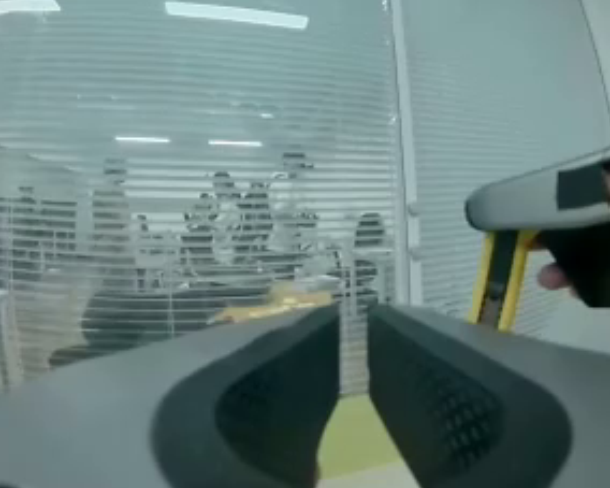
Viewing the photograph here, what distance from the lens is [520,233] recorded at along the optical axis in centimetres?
15.4

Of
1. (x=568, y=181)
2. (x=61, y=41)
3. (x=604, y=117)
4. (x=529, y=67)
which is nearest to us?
(x=568, y=181)

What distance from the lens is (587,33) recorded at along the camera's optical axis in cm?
92.3

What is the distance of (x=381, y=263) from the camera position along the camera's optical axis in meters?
0.764

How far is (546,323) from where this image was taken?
35.29 inches

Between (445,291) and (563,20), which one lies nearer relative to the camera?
(445,291)

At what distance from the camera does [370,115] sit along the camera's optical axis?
728mm

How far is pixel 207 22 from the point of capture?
2.057ft

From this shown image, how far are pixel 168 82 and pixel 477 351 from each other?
0.747 m

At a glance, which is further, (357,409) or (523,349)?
(357,409)

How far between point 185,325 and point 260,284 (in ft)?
0.591

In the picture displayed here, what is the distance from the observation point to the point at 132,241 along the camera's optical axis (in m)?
0.656

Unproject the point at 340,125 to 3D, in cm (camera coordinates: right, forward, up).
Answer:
(7.9, 71.5, 27.3)

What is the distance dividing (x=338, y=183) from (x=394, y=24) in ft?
1.560

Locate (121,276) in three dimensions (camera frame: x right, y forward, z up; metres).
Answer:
(-0.378, 0.660, -0.080)

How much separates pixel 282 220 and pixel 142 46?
0.503 m

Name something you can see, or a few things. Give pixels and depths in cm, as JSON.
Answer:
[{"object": "knife", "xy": [497, 284], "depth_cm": 17.3}]

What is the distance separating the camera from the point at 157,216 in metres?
0.660
